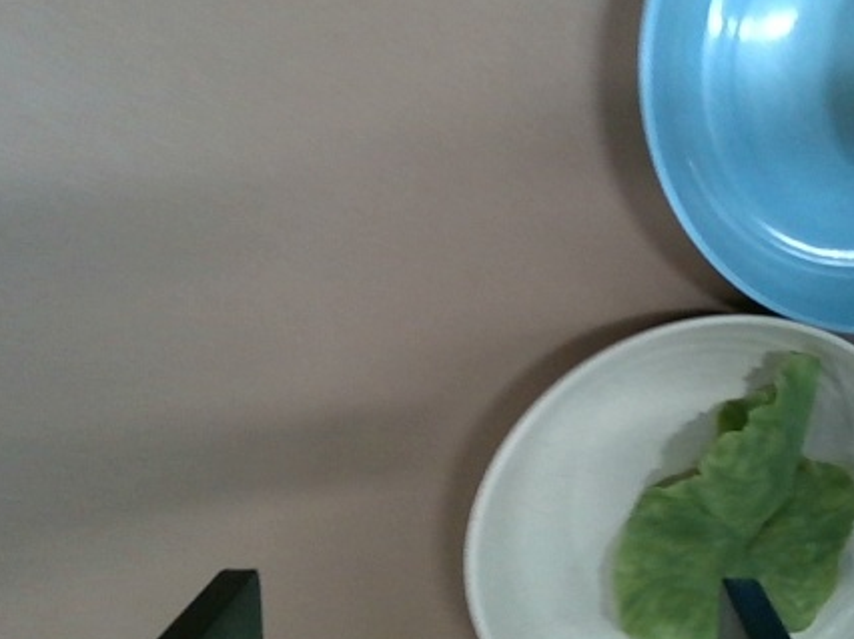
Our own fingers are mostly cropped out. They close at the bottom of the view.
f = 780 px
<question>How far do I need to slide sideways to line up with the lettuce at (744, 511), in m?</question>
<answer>0.090 meters right</answer>
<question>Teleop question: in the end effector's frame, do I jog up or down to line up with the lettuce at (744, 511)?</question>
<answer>down</answer>
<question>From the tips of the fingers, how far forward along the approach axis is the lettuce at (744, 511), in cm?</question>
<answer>~13.8 centimeters</answer>
